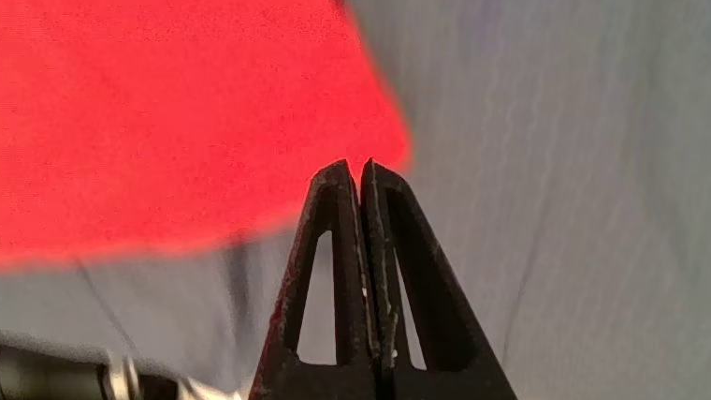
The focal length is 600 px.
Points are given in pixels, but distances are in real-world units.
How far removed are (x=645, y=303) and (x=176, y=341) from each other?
0.593ft

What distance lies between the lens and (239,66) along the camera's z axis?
0.180m

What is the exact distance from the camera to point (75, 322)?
237mm

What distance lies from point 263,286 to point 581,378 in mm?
134

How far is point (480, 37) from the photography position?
18.2 cm

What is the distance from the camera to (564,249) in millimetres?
220

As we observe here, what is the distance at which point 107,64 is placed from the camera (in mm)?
177

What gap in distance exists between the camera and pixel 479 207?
210 millimetres

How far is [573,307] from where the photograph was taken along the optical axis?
23.1cm

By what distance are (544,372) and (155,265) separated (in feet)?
0.521

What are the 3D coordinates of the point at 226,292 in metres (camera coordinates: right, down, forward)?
(-0.049, 0.035, 0.225)

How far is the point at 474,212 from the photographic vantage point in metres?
0.211

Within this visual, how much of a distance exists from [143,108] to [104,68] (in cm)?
1.6

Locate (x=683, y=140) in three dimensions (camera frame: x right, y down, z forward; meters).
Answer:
(0.106, -0.019, 0.204)

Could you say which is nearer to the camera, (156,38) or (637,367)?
(156,38)

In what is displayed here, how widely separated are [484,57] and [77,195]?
140mm

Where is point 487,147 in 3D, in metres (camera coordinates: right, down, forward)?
(0.042, -0.017, 0.199)

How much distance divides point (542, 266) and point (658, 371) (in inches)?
2.88

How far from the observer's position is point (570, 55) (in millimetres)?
187
